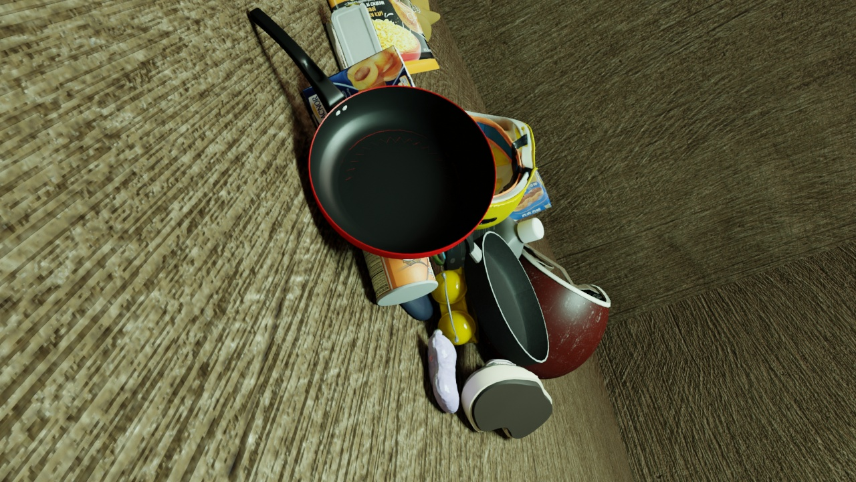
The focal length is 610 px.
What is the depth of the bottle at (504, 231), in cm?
105.4
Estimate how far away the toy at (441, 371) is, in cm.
80.0
